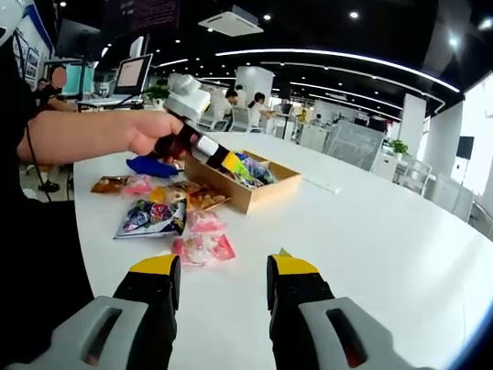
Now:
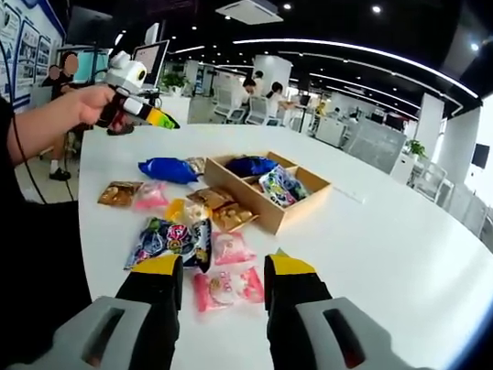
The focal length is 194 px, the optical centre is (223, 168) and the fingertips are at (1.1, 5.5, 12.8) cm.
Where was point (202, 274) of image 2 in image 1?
[178, 238]
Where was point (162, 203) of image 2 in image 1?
[147, 190]
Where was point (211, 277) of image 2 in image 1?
[185, 239]
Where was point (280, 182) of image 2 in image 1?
[250, 171]
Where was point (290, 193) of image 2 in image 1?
[259, 180]
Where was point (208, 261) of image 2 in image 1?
[183, 227]
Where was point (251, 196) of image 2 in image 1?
[224, 182]
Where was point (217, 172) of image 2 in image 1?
[195, 166]
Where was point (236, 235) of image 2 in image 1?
[210, 212]
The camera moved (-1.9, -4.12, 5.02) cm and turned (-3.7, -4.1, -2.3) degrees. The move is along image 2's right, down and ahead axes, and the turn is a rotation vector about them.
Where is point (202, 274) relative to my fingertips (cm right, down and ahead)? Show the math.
In image 1: (178, 238)
Lens distortion: too large to triangulate
Estimated depth ≈ 17.7 cm
Right of the camera ≈ -2.2 cm
Down from the camera ≈ 10.9 cm
From the fingertips = (right, down, depth) - fingertips = (-2.2, 10.9, 17.7) - (1.1, 5.5, 12.8) = (-3.3, 5.4, 4.9) cm
If I closed now, would that point be between the fingertips? no
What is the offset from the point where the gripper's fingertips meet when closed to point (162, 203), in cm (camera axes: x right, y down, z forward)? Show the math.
In image 1: (147, 190)
Lens distortion: small
With the camera's turn undone = (147, 190) rotated by (3.7, 4.1, 2.3) degrees = (162, 174)
Parallax in y = 174 - 203 = -29 px
Pixels from centre = 174 - 168 = 6 px
Depth = (focal length * move down - pixels from centre * move ahead) / parallax = (194 * (-4.12) - 6 * 5.02) / (-29) = (-799.28 - 30.12) / (-29) = -829.4 / (-29) = 28.6 cm
Right of the camera ≈ -9.5 cm
Down from the camera ≈ 5.5 cm
From the fingertips = (right, down, depth) - fingertips = (-9.5, 5.5, 28.6) - (1.1, 5.5, 12.8) = (-10.6, 0.0, 15.8) cm
If I closed now, would that point be between the fingertips? no
